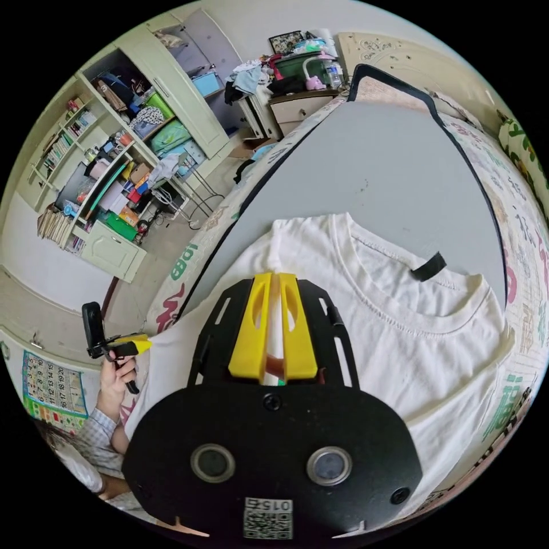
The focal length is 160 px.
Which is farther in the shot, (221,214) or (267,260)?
(221,214)

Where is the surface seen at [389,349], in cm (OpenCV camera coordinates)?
(11.9, 7.6, 13.3)

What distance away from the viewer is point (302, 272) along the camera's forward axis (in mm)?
199

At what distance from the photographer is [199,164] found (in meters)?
1.54

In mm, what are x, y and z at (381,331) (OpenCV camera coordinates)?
(113, 58, 143)

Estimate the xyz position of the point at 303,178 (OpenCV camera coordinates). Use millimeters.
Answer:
(58, -198, 288)

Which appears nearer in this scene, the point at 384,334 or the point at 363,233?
the point at 384,334

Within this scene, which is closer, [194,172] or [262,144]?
[262,144]

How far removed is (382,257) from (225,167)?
204.9cm

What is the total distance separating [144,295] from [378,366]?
1.75 meters

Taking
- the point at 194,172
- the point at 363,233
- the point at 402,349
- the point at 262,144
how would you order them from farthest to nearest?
1. the point at 194,172
2. the point at 262,144
3. the point at 363,233
4. the point at 402,349

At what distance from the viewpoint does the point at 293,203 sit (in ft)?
0.88

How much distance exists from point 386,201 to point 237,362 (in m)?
0.29

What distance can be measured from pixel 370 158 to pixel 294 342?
0.39 metres

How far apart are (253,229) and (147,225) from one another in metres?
2.36

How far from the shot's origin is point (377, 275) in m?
0.17

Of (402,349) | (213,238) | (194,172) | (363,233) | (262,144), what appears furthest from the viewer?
(194,172)

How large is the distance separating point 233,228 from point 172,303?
0.18 metres

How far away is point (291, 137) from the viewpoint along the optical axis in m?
0.42

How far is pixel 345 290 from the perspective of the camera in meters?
0.17

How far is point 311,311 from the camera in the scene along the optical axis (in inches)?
3.35

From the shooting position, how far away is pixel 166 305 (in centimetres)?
27.9

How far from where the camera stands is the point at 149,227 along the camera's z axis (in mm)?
1774
